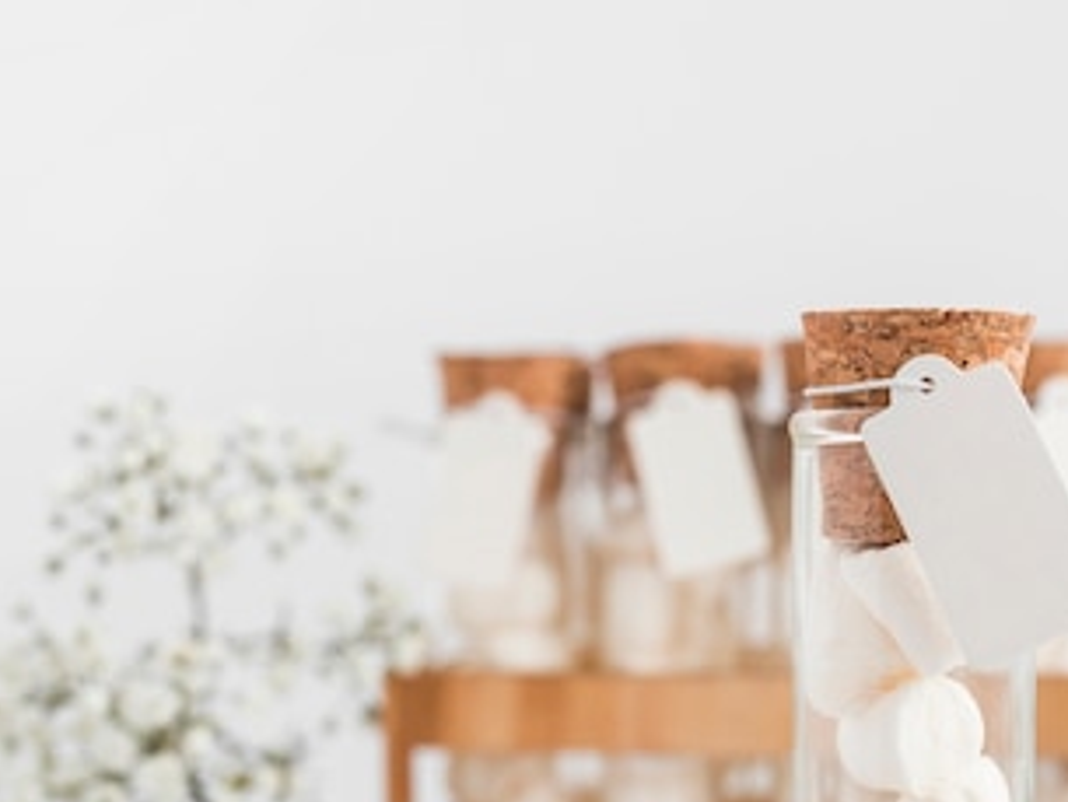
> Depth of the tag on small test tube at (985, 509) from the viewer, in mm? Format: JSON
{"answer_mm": 348}
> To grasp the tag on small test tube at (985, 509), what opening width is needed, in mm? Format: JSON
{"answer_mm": 15}
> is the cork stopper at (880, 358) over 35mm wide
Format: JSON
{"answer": false}
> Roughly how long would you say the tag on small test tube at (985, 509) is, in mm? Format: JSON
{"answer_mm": 29}
